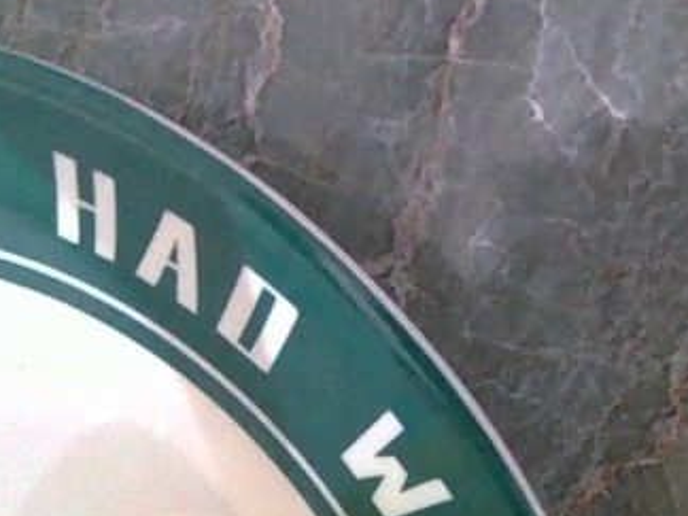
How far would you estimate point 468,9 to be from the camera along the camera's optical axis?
9.1cm

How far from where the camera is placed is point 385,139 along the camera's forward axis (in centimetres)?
9.4

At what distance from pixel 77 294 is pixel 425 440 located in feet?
0.136

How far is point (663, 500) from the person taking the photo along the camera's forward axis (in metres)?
0.086

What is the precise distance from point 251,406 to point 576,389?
0.035 meters

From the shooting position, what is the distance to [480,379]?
0.092 m

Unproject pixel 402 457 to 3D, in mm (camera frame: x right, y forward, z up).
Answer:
(6, 80, -19)

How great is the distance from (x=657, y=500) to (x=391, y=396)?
0.110ft

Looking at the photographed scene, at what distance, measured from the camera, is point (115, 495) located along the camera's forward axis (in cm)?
10.0

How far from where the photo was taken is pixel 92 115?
84 mm

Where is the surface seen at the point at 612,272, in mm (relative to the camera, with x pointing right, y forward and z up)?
(29, 87, -2)

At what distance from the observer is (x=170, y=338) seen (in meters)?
0.090

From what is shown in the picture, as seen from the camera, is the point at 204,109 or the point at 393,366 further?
the point at 204,109

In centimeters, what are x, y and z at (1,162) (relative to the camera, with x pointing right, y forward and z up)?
(-3.4, 9.0, 0.9)

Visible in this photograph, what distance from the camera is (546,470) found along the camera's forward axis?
90 millimetres

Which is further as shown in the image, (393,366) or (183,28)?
(183,28)

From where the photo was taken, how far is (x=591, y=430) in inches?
3.47

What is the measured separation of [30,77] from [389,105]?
36mm
